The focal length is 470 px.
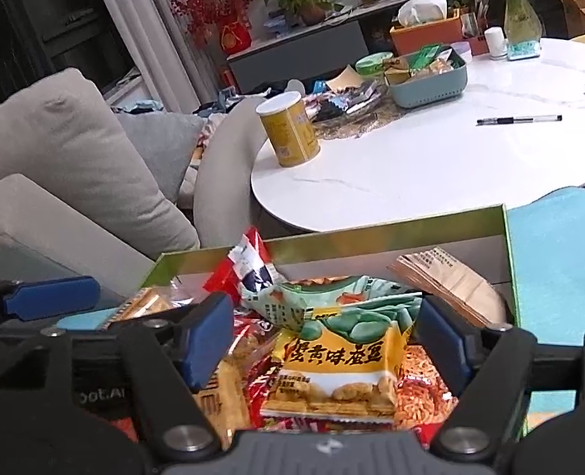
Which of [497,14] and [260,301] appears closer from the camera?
[260,301]

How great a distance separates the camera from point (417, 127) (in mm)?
793

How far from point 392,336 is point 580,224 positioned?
219mm

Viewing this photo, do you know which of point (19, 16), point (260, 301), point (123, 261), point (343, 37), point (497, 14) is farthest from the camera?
point (343, 37)

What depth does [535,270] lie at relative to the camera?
12.13 inches

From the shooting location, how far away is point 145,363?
0.082 metres

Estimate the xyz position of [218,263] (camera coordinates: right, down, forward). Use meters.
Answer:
(-0.058, 0.021, 0.372)

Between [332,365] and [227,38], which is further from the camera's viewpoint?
[227,38]

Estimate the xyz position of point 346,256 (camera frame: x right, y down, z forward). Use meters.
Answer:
(0.038, 0.014, 0.331)

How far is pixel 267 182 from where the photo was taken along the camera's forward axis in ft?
2.763

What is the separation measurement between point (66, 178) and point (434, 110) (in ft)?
2.102

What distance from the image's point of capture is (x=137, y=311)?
0.933ft

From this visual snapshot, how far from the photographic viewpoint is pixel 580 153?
544mm

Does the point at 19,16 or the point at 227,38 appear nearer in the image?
the point at 19,16

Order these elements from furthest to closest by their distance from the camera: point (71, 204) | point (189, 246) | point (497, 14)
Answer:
point (497, 14)
point (189, 246)
point (71, 204)

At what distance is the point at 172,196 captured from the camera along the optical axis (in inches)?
30.32

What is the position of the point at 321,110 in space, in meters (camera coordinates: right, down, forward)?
(0.056, -0.255, 0.925)

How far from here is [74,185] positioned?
50.8 centimetres

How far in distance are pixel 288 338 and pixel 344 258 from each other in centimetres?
8.5

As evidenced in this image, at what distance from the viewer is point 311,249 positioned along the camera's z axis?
13.33 inches

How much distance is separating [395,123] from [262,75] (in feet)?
5.133

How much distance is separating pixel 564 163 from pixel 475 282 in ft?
1.372

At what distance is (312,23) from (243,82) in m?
0.457
